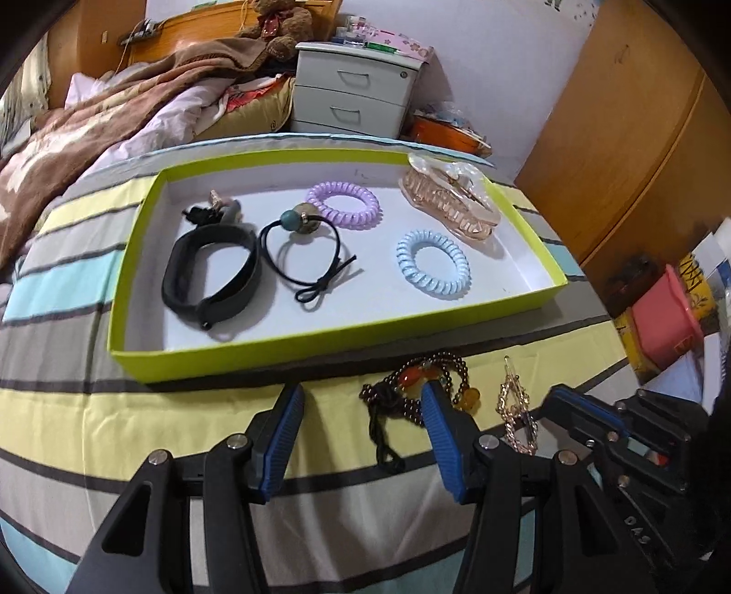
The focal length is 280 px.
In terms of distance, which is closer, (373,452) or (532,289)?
(373,452)

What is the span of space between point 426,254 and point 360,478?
14.6 cm

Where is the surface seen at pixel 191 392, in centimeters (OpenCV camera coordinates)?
(-8.0, 3.7, 11.1)

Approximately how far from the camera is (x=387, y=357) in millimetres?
143

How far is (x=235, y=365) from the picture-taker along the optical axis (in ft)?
0.37

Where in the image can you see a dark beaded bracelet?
(411, 388)

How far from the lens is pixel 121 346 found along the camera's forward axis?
90 millimetres

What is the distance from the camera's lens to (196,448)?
0.10m

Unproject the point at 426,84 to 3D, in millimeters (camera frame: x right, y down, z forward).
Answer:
(287, -1020, 915)

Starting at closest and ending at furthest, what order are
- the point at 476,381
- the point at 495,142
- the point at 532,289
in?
the point at 476,381, the point at 532,289, the point at 495,142

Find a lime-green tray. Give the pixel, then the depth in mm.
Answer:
[320,345], 118 mm

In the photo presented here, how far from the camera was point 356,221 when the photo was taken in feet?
0.60

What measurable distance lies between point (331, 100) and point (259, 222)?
851 millimetres

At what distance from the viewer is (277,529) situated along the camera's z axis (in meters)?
0.09

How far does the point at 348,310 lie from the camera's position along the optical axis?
0.496ft

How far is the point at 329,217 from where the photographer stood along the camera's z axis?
0.591 ft

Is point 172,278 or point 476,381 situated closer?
point 172,278

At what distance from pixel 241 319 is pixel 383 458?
0.10m

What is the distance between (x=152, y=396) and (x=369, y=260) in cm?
14.7
